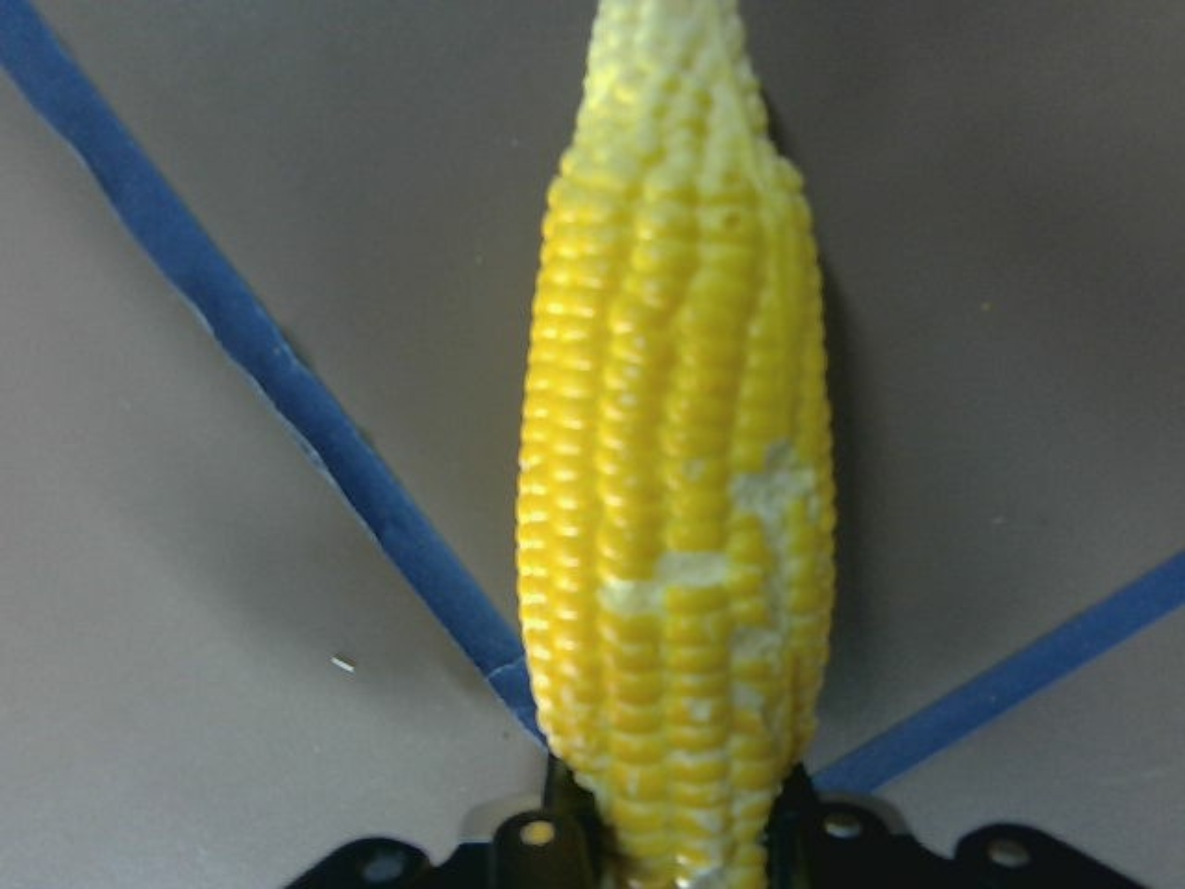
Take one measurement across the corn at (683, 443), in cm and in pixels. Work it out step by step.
Real size ≈ 4.4 cm
Opposite edges: (523, 443), (828, 443)
Apparent size = 828 - 523 = 305 px
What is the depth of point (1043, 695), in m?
0.169
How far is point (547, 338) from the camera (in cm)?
11.9
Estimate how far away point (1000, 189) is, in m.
0.147
